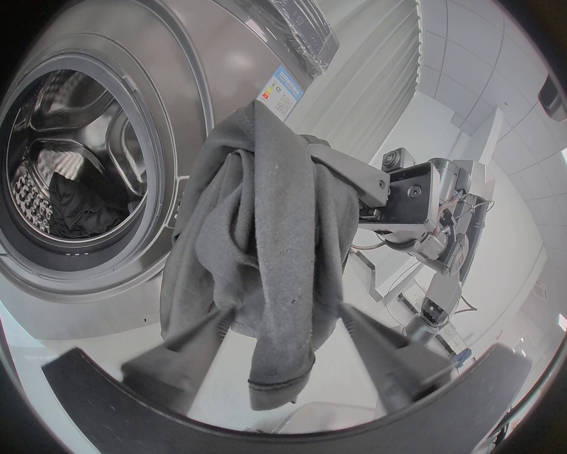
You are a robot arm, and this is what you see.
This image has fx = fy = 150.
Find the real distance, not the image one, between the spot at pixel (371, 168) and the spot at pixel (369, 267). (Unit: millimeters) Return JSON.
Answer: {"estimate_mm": 2670}
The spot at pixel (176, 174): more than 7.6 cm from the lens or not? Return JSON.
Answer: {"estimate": true}
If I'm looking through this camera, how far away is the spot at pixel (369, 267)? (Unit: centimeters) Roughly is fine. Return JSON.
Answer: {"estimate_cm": 229}
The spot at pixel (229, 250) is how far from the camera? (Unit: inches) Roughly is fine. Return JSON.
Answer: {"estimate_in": 3}
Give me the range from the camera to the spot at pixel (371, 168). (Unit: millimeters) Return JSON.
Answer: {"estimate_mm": 102}
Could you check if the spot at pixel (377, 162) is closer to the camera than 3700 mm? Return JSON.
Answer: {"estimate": true}
